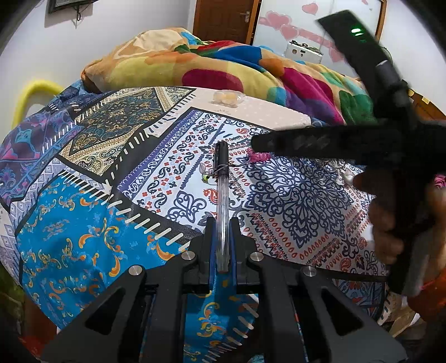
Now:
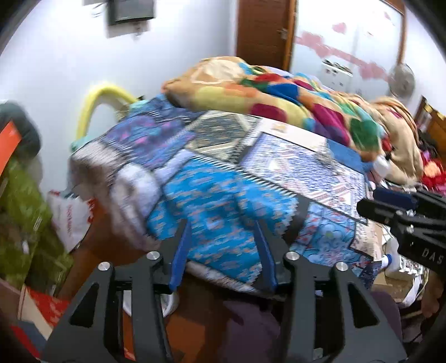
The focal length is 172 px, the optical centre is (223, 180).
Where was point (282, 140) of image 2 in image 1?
[228, 119]
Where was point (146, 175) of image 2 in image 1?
[3, 218]
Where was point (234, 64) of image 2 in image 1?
[172, 32]
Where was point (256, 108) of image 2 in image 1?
[191, 75]
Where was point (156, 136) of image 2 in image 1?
[28, 141]
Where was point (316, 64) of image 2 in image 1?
[282, 44]
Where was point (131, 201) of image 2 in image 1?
out of view
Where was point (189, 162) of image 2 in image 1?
[50, 185]
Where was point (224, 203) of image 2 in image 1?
[88, 285]
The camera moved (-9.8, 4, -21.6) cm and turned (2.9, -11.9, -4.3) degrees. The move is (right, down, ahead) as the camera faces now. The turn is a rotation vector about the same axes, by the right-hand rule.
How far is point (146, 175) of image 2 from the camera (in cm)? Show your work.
In image 1: (3, 218)
Lens distortion: too large to triangulate
Depth by eye: about 33.2 cm
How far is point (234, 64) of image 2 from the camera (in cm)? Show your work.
In image 1: (172, 32)
Lens distortion: too large to triangulate
Depth by eye: about 70.0 cm
